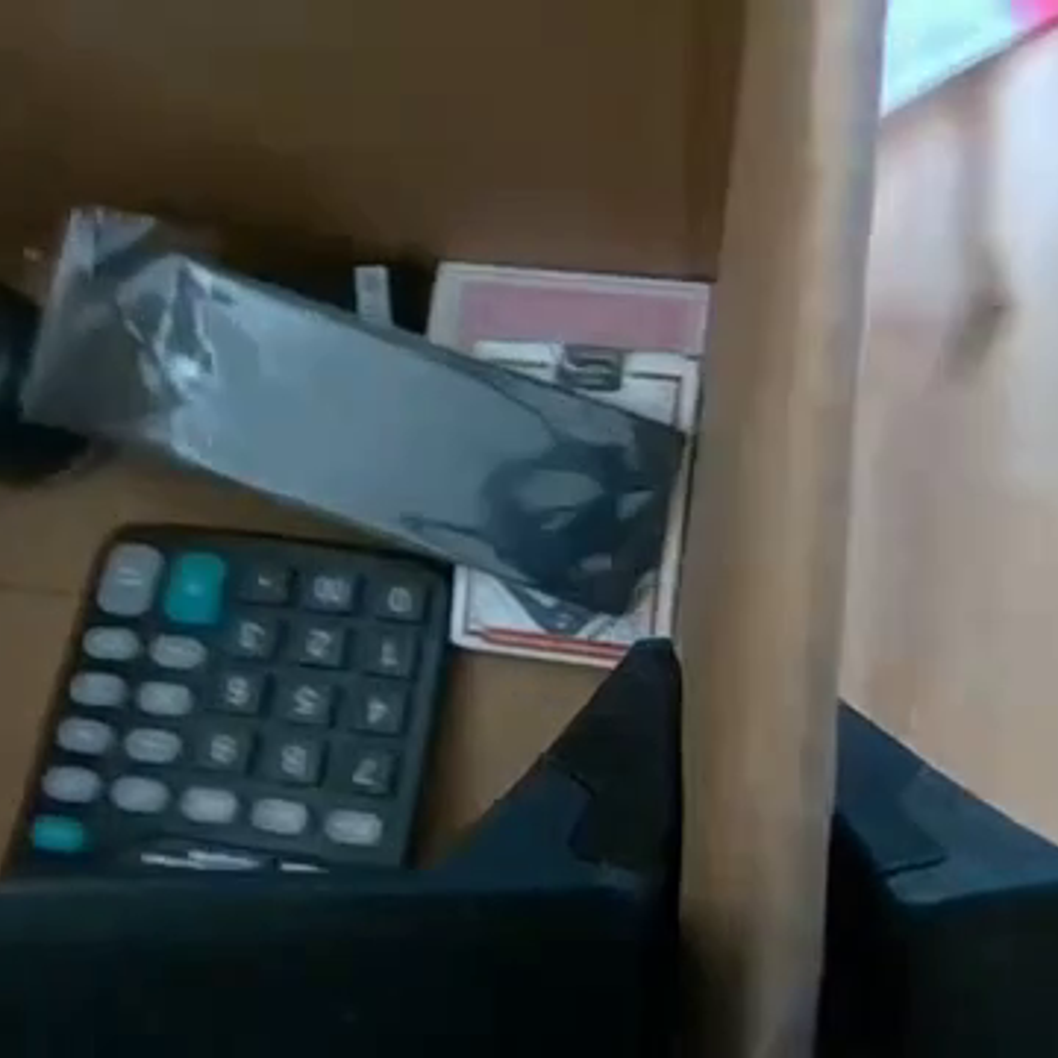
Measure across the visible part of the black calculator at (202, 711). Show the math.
True span ≈ 8.7 cm
Opposite edges: (58, 697), (429, 734)
Span in pixels = √((429 − 58)² + (734 − 697)²) = 373 px
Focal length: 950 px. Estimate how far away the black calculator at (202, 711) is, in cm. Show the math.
Depth = focal length × true span / span in pixels = 950 × 8.7 / 373 = 22.2 cm
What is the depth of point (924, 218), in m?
0.312
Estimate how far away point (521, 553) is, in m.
0.208
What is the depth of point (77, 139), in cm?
20.8
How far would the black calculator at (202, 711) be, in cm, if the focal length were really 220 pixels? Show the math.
Depth = focal length × true span / span in pixels = 220 × 8.7 / 373 = 5.1 cm
